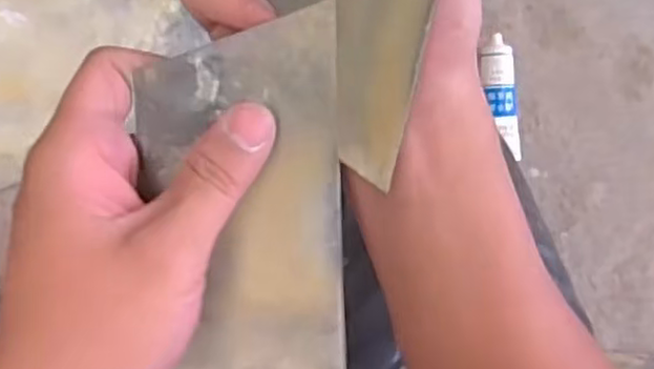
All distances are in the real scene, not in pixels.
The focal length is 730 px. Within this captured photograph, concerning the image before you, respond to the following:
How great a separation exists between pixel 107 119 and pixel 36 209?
3.9 cm

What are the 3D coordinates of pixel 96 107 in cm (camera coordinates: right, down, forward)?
(-7.8, -2.6, 24.6)

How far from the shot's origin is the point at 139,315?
0.743 feet

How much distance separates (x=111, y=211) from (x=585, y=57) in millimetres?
813

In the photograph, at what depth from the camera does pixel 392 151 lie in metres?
0.262

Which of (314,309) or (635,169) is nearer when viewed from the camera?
(314,309)

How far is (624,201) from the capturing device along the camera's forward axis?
93.1cm

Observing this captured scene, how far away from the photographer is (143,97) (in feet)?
0.868

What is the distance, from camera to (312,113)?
268 mm

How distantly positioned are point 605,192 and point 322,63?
752 millimetres

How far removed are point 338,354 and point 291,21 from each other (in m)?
0.126

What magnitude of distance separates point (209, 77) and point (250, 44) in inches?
0.75

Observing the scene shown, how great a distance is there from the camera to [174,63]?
0.265 m

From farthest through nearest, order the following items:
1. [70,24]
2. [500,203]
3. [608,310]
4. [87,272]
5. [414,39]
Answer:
[608,310] → [70,24] → [500,203] → [414,39] → [87,272]

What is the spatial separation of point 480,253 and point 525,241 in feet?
0.092

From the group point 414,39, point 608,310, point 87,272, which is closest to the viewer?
point 87,272

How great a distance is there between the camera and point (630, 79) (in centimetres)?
94.5

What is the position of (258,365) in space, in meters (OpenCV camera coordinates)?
(-0.026, 0.069, 0.277)

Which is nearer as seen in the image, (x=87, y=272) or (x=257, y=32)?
(x=87, y=272)

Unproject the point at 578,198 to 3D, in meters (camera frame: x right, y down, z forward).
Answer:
(0.317, 0.017, 0.915)

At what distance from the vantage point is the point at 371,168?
0.265m

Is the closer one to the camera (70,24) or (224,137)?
(224,137)

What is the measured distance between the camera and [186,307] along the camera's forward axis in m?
0.235
